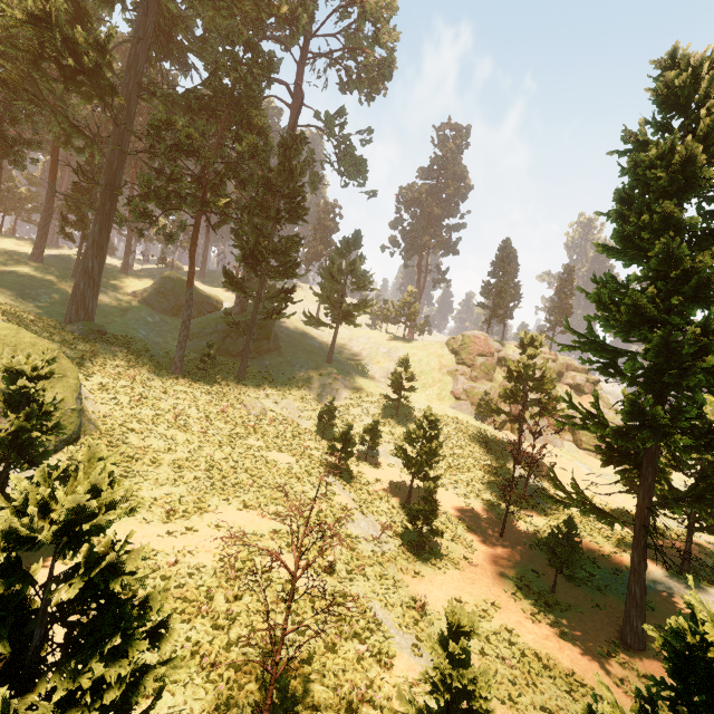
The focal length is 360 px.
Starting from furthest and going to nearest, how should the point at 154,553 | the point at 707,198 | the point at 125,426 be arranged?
the point at 125,426
the point at 707,198
the point at 154,553

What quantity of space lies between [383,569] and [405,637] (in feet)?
12.1

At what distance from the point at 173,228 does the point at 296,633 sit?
2678 inches

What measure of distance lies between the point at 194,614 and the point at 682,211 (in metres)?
21.1

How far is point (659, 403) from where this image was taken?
566 inches

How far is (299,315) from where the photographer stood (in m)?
75.7

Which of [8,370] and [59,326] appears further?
[59,326]

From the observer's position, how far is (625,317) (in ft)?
44.0

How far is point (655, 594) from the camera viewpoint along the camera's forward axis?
1723 cm

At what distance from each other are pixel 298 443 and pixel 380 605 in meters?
13.5

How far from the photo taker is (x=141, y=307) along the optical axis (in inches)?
1608

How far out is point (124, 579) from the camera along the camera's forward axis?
3678 mm

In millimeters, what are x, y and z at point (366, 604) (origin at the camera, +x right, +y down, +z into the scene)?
(349, 9096, 13141)

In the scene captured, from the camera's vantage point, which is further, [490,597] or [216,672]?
[490,597]

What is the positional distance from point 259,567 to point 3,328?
14872 millimetres

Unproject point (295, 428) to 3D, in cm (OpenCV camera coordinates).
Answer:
(-491, 570, 2830)

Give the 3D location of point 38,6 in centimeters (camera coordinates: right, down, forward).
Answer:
(-1956, -2155, 2192)

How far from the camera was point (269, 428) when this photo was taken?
26234 mm

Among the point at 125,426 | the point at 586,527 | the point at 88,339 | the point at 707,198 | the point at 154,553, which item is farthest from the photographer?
the point at 88,339

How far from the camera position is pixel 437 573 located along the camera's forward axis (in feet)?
55.4

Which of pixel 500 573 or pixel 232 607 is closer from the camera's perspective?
pixel 232 607

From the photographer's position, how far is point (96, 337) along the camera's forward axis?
99.4 ft

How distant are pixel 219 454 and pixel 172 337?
930 inches
